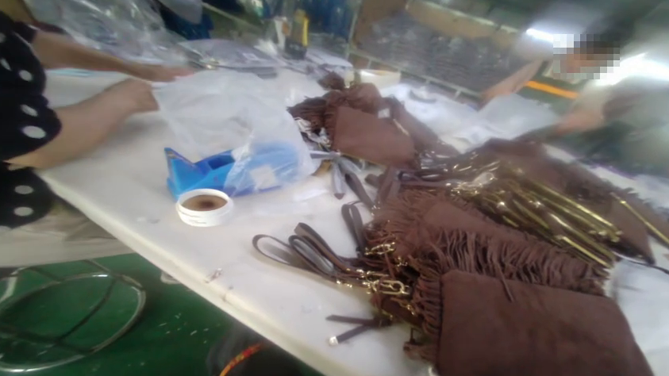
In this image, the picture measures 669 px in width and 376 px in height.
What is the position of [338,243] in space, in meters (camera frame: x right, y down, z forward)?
(0.008, 0.132, 0.430)

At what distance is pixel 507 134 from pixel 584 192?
1.747ft

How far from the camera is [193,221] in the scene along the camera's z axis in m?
0.393

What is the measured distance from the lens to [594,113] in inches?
51.92

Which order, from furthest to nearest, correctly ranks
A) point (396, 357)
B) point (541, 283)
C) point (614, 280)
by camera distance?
point (614, 280) > point (541, 283) > point (396, 357)

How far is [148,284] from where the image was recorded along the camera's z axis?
1.027 m

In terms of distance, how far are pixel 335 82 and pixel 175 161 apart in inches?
44.00

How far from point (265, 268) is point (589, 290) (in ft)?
1.584

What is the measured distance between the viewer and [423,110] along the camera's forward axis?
0.973m

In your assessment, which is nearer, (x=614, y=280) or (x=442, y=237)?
(x=442, y=237)

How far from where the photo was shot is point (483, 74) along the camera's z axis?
6.869 ft

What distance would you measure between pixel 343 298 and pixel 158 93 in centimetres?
47.9

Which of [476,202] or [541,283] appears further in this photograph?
[476,202]

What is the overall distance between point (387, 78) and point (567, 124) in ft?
3.256

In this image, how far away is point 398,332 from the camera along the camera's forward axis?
291mm

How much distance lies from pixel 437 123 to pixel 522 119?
0.594 metres

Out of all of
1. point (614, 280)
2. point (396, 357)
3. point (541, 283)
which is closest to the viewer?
point (396, 357)

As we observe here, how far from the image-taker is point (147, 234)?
1.245 ft

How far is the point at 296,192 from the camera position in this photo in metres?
0.525

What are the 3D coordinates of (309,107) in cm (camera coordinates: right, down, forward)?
(-5.7, -26.2, 68.2)

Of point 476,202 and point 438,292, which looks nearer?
point 438,292

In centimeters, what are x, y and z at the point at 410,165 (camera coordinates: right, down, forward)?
(21.4, -8.1, 69.2)

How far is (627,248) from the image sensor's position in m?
0.596
